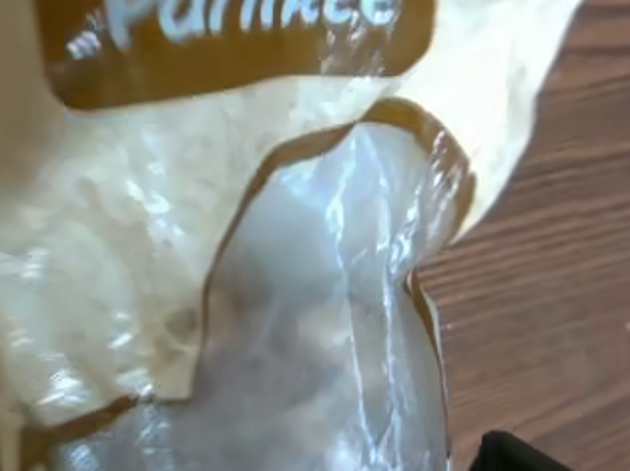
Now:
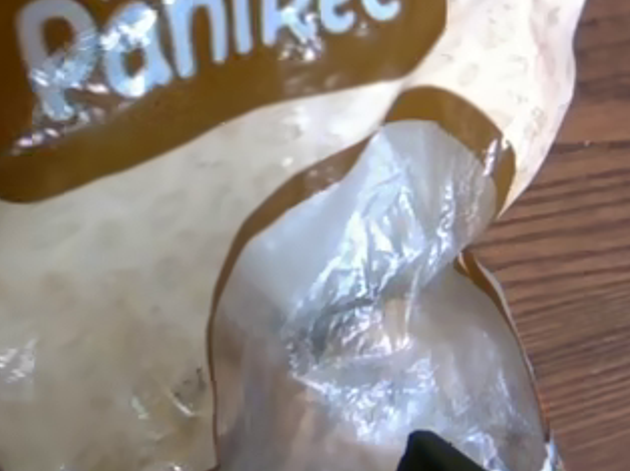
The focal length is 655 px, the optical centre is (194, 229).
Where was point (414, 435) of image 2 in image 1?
on the gripper
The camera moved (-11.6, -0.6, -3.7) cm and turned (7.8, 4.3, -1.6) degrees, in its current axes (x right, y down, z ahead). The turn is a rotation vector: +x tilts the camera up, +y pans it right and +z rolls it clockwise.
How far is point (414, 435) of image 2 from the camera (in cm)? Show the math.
In image 1: it moves with the camera, so can't triangulate
Depth by eye ≈ 9.2 cm
